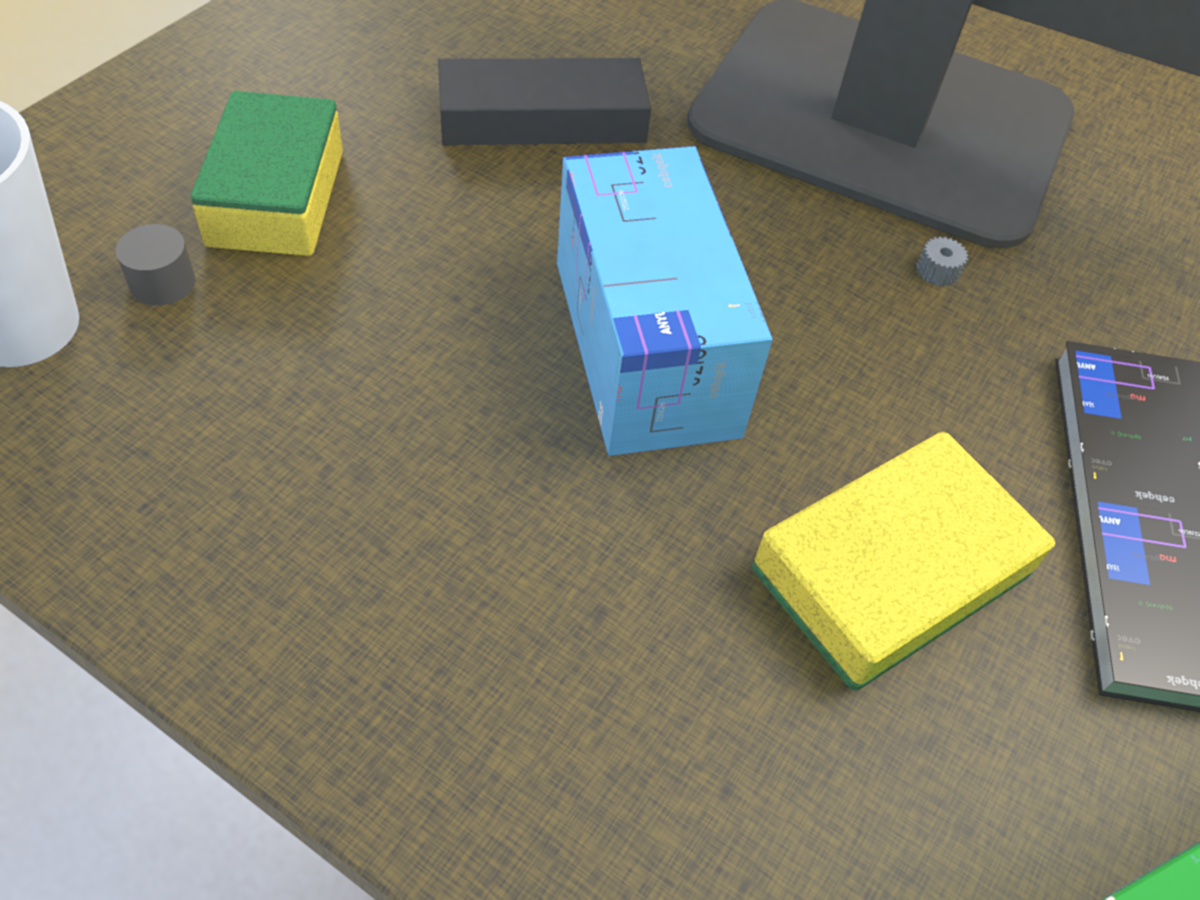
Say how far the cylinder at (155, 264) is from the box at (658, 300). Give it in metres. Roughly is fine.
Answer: Approximately 0.26 metres.
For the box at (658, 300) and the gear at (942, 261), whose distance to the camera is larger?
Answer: It's the gear.
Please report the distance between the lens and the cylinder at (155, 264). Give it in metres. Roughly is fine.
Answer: Somewhere near 0.55 metres.
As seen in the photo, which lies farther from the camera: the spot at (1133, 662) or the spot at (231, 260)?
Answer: The spot at (231, 260) is further away.
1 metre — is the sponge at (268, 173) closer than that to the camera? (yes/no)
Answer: Yes.
